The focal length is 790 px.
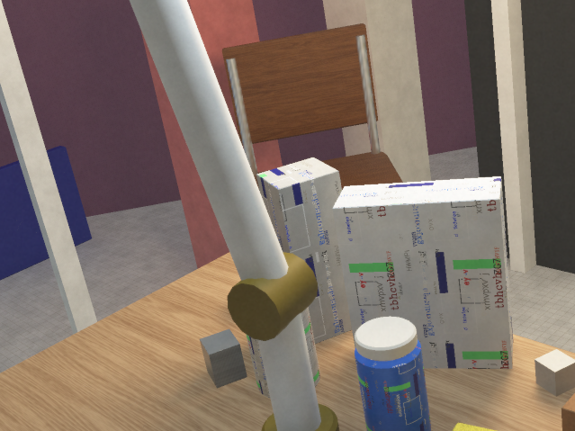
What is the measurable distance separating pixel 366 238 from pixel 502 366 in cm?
20.6

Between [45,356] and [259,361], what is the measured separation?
35.7 centimetres

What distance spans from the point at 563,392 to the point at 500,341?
0.08 m

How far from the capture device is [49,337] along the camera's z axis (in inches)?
104.68

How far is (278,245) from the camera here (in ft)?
2.32

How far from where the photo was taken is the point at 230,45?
249.0cm

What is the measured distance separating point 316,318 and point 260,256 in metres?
0.29

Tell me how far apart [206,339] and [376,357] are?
0.907ft

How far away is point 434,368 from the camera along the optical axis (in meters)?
0.88

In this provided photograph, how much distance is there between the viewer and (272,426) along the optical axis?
78.0 cm

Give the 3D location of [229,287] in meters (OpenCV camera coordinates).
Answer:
(-0.084, 0.105, 1.157)

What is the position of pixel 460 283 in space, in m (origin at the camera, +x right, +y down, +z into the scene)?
(0.182, 0.072, 0.830)

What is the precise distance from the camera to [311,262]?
93.6 centimetres

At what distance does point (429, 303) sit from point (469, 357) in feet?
0.26

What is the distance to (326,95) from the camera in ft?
7.67

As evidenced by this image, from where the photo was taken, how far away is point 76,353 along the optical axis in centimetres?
105.6

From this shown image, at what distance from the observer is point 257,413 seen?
863 millimetres

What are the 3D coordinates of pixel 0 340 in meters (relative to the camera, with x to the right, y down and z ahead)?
(-0.973, 0.424, 2.702)
